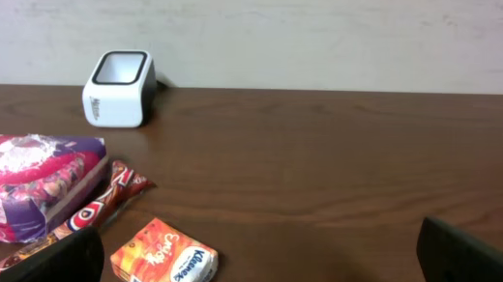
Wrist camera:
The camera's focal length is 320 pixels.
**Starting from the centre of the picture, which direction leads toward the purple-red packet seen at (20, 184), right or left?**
left

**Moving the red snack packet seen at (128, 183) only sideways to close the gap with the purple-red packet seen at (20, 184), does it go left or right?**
left

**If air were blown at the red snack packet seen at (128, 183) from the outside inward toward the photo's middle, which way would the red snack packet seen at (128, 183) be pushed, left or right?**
right

